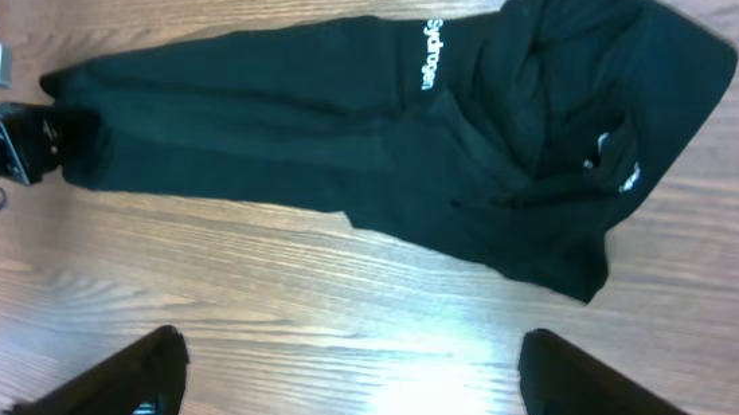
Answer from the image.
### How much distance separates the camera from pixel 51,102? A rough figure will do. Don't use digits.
four hundred ninety millimetres

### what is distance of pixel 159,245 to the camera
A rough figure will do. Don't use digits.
four hundred seventy millimetres

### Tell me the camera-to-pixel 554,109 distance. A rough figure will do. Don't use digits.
three hundred four millimetres

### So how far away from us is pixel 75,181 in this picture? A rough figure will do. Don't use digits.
four hundred seventy-five millimetres

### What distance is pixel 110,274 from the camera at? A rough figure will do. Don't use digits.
five hundred millimetres

